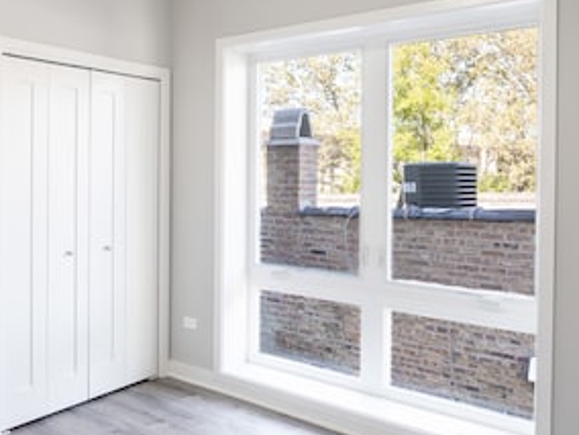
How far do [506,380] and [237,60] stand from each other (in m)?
2.42

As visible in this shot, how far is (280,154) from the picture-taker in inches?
163

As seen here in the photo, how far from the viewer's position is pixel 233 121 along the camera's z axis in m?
4.10

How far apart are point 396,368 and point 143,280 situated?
66.2 inches

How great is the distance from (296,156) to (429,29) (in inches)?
43.8

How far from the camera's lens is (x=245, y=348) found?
14.2ft

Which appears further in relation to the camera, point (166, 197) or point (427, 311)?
point (166, 197)

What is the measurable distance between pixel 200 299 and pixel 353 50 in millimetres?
1893

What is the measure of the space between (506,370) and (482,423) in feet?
1.00

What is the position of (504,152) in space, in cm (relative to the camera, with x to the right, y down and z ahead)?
(106, -34, 336)

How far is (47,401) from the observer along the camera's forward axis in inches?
140

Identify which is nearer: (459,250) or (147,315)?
(459,250)

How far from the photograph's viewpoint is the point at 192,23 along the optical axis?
411cm

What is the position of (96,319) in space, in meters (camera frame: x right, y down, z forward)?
(-1.23, 0.64, 3.86)

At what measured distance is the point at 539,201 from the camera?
10.0ft

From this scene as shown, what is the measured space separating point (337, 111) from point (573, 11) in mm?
1358

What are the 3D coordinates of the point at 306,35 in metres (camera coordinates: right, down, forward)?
(0.09, -1.07, 3.65)

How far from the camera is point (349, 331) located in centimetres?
396

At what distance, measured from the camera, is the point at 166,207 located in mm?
4276

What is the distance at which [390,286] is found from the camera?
371cm

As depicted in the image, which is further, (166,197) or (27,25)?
(166,197)
